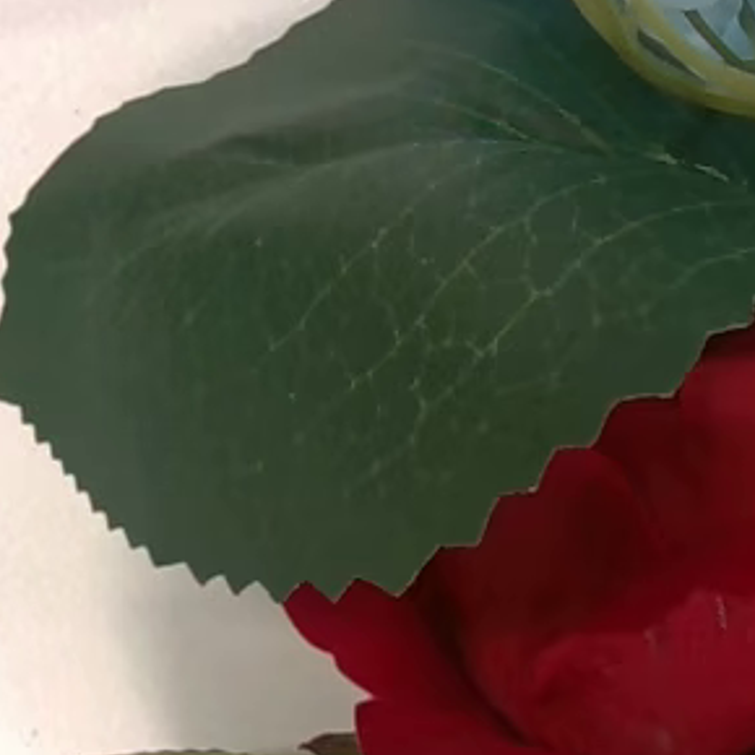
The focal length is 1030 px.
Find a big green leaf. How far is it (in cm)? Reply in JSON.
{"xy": [370, 279], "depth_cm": 8.9}
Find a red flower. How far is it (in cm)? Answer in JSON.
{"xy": [722, 576], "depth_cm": 9.9}
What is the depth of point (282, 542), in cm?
8.8
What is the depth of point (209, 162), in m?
0.11
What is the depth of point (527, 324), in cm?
8.1
